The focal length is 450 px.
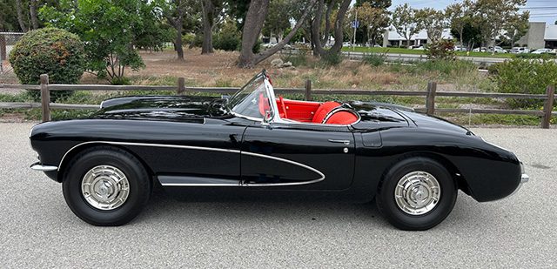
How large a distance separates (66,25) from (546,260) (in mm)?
13132

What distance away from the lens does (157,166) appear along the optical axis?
12.0ft

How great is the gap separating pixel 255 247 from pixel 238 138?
871mm

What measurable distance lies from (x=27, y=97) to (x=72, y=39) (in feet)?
5.54

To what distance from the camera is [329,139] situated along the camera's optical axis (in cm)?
369

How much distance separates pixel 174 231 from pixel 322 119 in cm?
178

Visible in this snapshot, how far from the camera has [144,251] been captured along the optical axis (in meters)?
3.33

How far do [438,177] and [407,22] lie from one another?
221 ft

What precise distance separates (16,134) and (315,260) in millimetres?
6133

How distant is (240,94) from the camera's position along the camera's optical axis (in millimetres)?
4363

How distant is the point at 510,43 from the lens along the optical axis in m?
74.8

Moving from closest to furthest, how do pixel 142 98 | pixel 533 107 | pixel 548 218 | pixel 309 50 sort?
pixel 548 218 → pixel 142 98 → pixel 533 107 → pixel 309 50

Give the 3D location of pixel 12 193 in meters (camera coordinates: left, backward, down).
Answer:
(2.68, -4.50, 0.60)

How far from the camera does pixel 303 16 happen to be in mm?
23625

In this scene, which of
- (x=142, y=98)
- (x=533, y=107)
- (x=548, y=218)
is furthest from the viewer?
(x=533, y=107)

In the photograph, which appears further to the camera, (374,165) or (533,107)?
(533,107)

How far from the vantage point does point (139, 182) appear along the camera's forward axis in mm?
3629

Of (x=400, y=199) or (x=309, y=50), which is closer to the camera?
(x=400, y=199)

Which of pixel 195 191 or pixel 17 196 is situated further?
pixel 17 196

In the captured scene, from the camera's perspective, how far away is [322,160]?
3680mm

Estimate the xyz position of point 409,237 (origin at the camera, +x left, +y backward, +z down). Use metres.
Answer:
(-1.09, -3.71, 0.85)

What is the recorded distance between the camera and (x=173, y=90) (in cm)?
870

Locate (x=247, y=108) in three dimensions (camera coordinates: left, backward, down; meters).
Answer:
(0.27, -3.94, -0.23)
